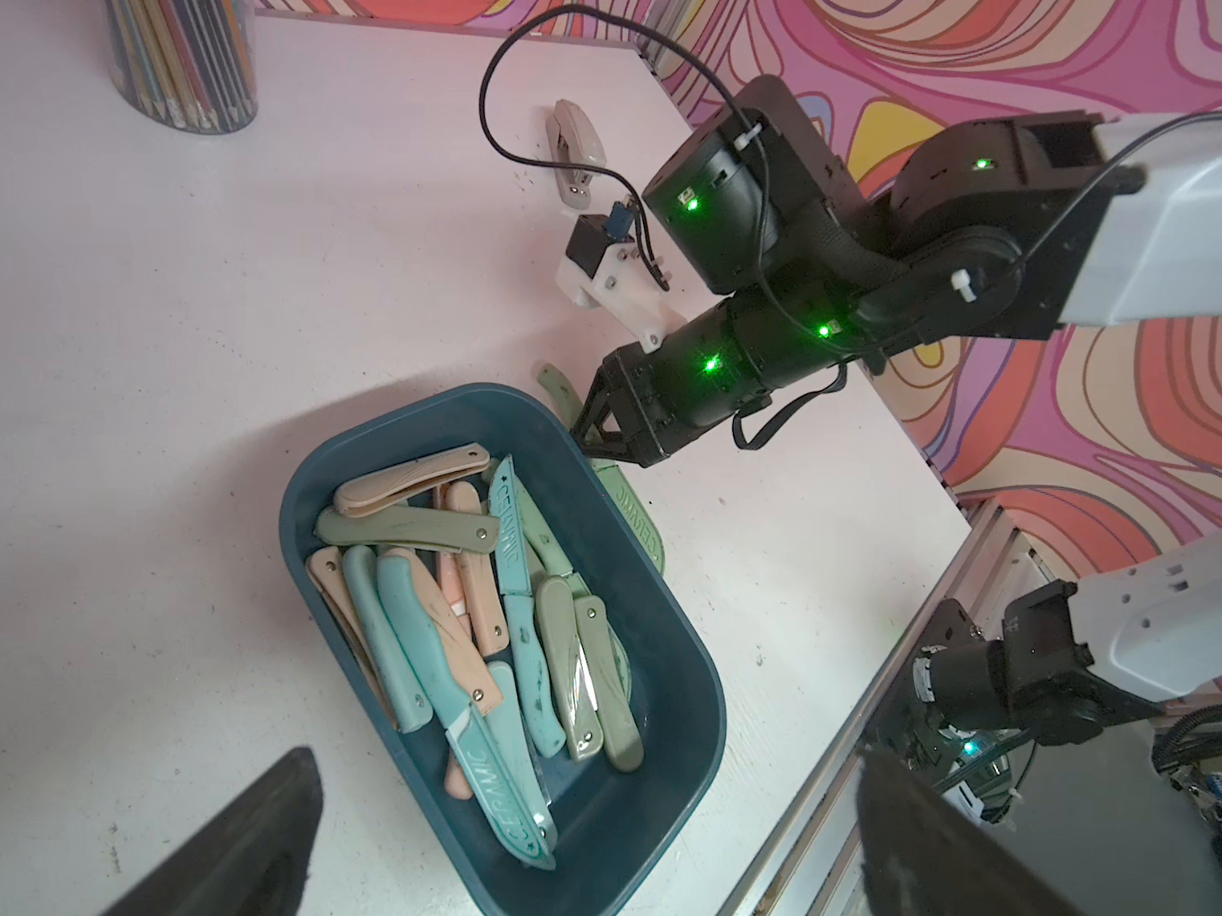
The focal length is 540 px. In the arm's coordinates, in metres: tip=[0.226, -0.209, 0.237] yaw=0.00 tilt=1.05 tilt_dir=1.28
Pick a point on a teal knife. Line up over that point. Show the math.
Teal knife: pixel (469, 734)
Spot straight below the gripper: (404, 790)
Gap right in the image ≈ 0.035 m
Gap up in the image ≈ 0.024 m
Image right, in the arm's axes = (cos(yaw), sin(yaw)) = (cos(0.00), sin(0.00)) = (1.000, 0.000)
Image up, in the arm's axes = (-sin(yaw), cos(yaw)) = (0.000, 1.000)
Move = gap right × image right + gap up × image up = 0.035 × (1.000, 0.000) + 0.024 × (0.000, 1.000) = (0.035, 0.024) m
Target = tip + move = (0.226, -0.209) + (0.035, 0.024) = (0.261, -0.185) m
Distance to move = √(0.035² + 0.024²) = 0.042 m
Lined up already (within 0.02 m)? 0.042 ≥ 0.02, so no
